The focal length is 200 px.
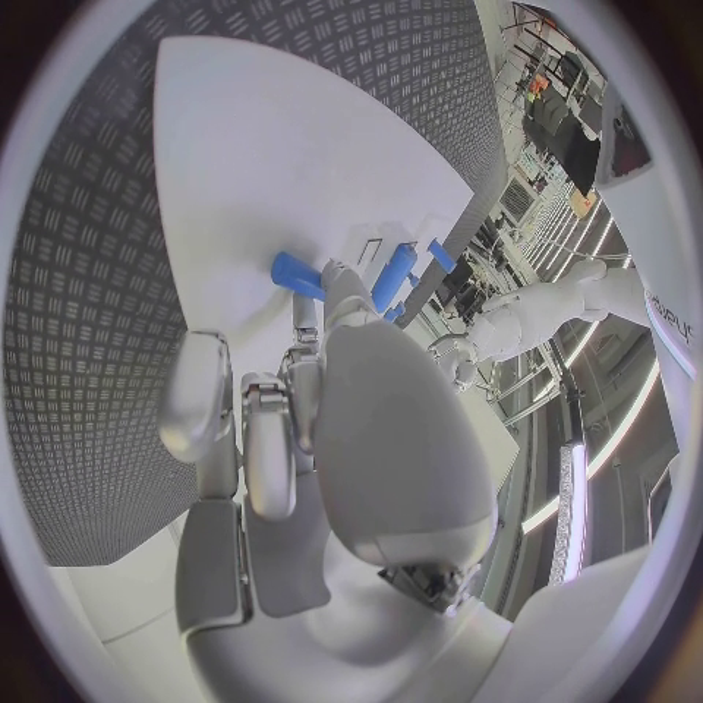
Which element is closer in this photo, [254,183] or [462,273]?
[254,183]

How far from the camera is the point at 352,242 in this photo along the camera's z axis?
132 mm

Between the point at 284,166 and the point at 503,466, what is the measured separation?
164.2 centimetres

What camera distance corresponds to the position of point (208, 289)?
0.08 m

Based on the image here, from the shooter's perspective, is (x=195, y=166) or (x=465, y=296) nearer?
(x=195, y=166)

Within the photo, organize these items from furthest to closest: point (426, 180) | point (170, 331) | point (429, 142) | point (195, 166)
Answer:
point (426, 180) > point (429, 142) > point (170, 331) > point (195, 166)

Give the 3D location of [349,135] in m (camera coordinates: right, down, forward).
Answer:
(0.002, -0.082, 0.072)

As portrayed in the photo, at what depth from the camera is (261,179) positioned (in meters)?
0.06

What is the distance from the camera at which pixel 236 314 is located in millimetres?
102

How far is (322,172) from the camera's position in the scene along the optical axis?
0.259ft

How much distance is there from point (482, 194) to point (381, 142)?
36.0 cm

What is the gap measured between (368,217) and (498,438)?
1.49 m

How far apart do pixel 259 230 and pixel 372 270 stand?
0.335 feet

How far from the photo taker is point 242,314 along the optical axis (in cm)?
10.5

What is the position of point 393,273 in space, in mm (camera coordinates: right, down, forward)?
(42, -54, 162)

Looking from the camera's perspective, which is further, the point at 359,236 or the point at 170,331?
the point at 359,236

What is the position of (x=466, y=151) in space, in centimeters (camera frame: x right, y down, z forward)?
(13.3, -17.4, 14.8)

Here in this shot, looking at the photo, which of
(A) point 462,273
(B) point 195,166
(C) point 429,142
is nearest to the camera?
(B) point 195,166

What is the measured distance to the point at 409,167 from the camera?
114 mm

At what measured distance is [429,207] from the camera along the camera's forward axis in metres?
0.18

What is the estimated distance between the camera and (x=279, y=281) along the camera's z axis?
0.10 m

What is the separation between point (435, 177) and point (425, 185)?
1.7 centimetres

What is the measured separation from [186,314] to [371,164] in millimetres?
117
